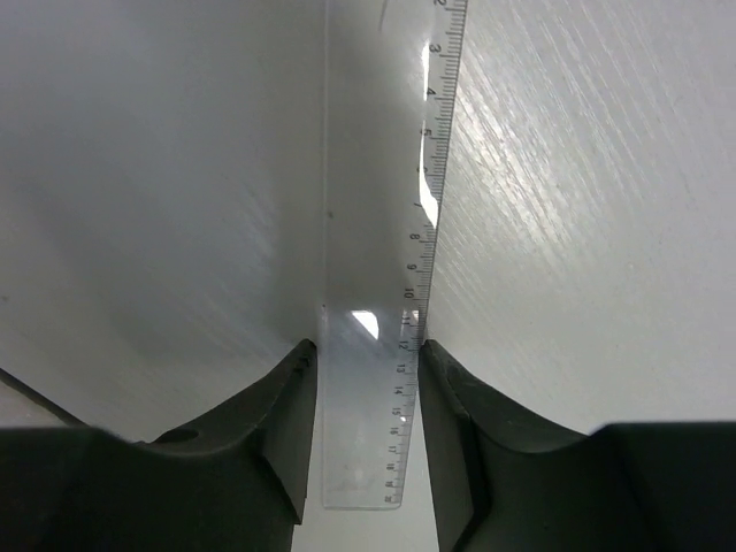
**What's the distance to pixel (163, 52) from the camera position, in inches? A rough figure will do. Just the number.**
4

**Pixel (696, 475) vs pixel (206, 376), which is nearer the lens?**
pixel (696, 475)

**What's the camera's distance to pixel (641, 321), in inches? A rough figure will do. Just the number.**
6

**Estimate the camera's range to pixel (717, 389). (Unit: inches) A rough figure will do. Just the number.**
6

**What is the depth value of pixel (329, 163), in inches? A rough figure will do. Just the number.**
5

**how far away is pixel (163, 52) from pixel (329, 163)
(Unit: inches) A rough figure will do. Just the number.**
2

**Find the distance between pixel (281, 281) and the camera. (Unit: inches) A rough figure will do. Just the number.**
5

